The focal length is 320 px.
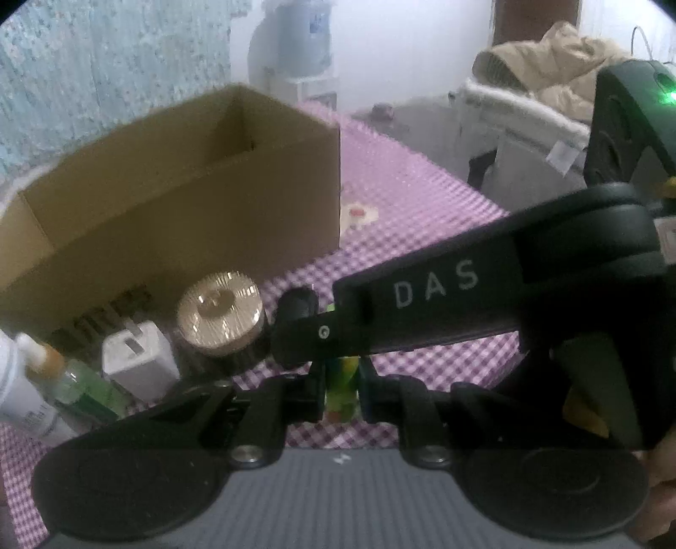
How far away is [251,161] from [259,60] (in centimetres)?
152.0

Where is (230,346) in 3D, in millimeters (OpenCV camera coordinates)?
(-65, 35, 179)

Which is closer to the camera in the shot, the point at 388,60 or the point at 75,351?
the point at 75,351

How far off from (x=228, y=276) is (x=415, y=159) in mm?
310

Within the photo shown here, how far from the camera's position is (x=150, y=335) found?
169 mm

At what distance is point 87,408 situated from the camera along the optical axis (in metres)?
0.147

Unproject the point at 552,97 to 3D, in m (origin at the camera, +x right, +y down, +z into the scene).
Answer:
(0.458, -0.411, 0.477)

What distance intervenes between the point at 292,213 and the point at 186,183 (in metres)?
0.084

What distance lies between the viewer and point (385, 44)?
5.011ft

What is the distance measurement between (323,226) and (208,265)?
0.315ft

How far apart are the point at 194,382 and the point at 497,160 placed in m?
0.725

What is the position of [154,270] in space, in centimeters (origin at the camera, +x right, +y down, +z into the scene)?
(-12.4, -1.1, 18.6)

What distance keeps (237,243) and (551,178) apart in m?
0.619

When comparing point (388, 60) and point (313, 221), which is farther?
point (388, 60)

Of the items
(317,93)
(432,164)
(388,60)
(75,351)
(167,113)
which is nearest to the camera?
(75,351)

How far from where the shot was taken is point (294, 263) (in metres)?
0.263

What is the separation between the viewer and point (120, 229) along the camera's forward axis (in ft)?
0.499

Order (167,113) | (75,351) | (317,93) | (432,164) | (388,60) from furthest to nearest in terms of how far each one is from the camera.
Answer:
1. (388,60)
2. (317,93)
3. (432,164)
4. (167,113)
5. (75,351)

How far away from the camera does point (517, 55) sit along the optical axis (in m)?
0.501

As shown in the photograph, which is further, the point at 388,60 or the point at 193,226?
the point at 388,60

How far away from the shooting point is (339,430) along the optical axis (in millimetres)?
181

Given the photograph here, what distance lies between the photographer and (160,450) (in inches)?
2.11

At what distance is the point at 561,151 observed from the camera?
1.510 feet
